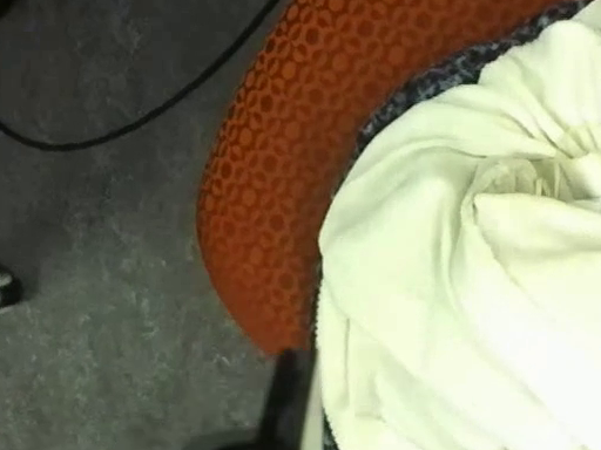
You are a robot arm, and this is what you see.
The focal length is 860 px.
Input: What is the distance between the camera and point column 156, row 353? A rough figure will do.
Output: 126 centimeters.
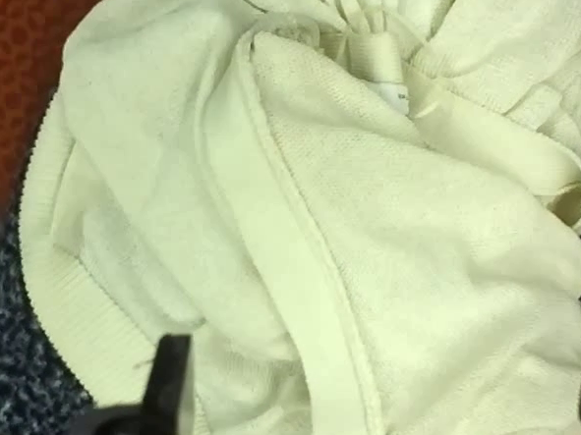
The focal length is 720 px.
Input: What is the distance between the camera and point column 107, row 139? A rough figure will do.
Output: 35 centimeters.
